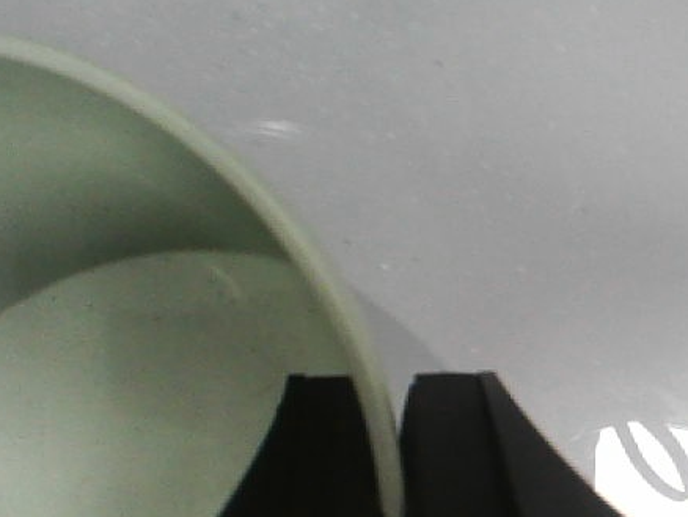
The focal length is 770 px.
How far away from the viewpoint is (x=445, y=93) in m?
0.175

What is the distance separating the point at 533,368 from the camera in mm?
178

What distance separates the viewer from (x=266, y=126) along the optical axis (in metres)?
0.184

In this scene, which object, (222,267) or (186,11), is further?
(186,11)

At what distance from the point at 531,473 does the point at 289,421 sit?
0.032 meters

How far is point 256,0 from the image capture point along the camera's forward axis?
18.1cm

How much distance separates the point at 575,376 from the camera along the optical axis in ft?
0.578

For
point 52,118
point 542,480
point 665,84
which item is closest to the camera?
point 542,480

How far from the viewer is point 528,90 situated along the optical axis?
17.2 cm

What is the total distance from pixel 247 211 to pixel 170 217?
1.6 cm

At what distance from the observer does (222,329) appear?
163 mm

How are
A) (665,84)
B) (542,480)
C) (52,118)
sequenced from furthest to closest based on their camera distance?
(665,84)
(52,118)
(542,480)

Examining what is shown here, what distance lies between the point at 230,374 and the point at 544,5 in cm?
10.6

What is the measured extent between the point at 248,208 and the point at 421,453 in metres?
0.086

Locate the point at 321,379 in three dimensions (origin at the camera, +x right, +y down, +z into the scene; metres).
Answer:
(-0.003, 0.017, 0.113)

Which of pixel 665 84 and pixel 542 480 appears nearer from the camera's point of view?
pixel 542 480

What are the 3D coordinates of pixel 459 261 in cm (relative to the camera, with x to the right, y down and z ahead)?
(2.7, 0.1, 17.8)

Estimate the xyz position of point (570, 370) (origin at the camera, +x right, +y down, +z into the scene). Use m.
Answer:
(0.052, 0.025, 0.176)

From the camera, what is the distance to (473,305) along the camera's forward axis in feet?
0.587

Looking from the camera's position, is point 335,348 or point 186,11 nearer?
point 335,348

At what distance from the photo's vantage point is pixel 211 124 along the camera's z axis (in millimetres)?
186

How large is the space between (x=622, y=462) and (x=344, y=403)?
0.098 meters

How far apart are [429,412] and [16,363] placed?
0.335 feet
